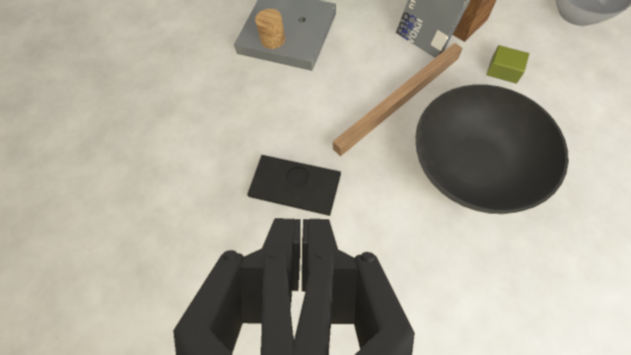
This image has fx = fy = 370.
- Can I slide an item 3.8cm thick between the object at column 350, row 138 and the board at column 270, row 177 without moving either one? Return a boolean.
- False
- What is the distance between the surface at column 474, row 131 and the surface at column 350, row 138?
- 14.4cm.
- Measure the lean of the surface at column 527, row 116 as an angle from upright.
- 28°.
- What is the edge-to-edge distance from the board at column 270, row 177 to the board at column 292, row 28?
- 13.4cm.
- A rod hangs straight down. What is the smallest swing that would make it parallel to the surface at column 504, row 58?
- 90°.
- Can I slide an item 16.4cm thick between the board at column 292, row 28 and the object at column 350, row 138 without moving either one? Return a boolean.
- False
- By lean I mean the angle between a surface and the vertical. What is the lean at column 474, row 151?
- 90°.
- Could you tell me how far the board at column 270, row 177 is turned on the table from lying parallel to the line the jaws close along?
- 14°.
